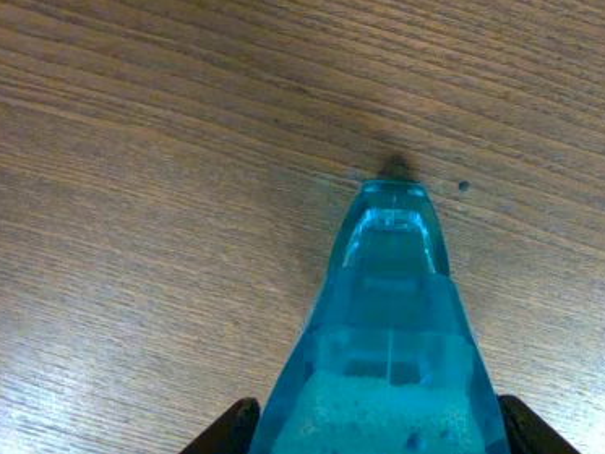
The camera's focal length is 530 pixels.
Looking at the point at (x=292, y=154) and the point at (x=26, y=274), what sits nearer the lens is the point at (x=292, y=154).
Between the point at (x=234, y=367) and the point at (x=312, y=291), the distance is 0.045m.
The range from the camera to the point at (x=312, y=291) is 0.199m.
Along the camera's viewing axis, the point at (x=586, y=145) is 0.169m out.
